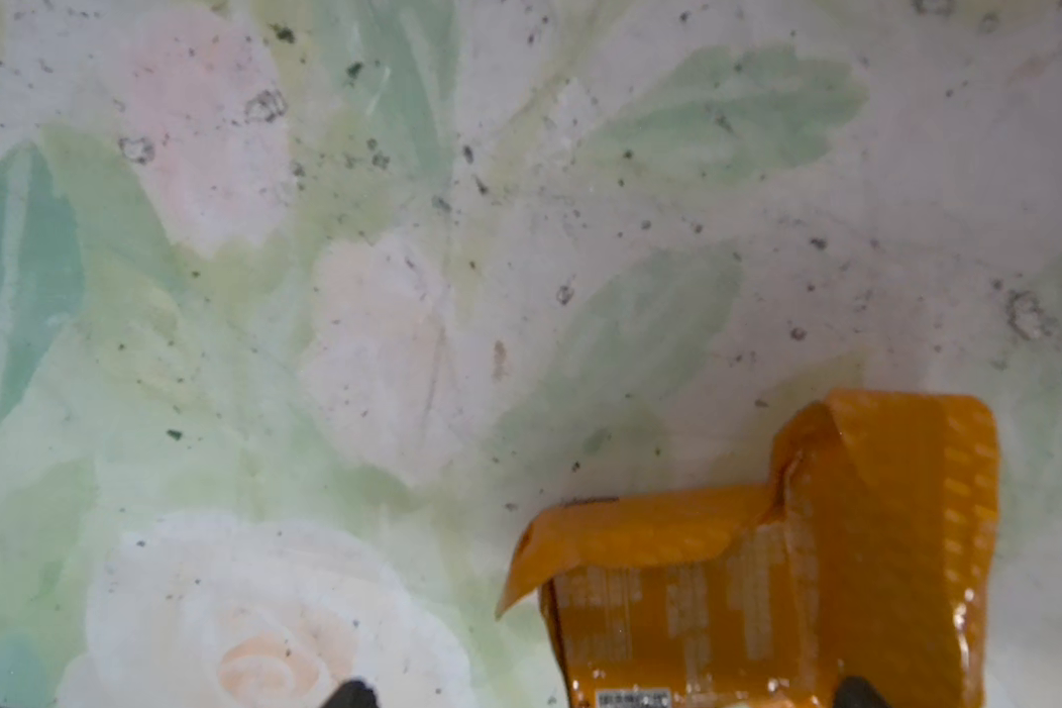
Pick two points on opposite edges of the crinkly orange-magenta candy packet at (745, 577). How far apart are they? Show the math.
Real size ≈ 7.4 cm
Edges: (509, 575), (987, 580)
Apparent size = √((987 − 509)² + (580 − 575)²) = 478 px
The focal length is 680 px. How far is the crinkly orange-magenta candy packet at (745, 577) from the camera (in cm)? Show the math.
Depth = focal length × real size / apparent size = 680 × 7.4 / 478 = 10.5 cm
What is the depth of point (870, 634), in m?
0.109
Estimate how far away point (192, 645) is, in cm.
14.4
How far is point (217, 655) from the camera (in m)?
0.144
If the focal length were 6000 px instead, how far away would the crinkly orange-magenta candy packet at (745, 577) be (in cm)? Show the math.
Depth = focal length × real size / apparent size = 6000 × 7.4 / 478 = 92.9 cm
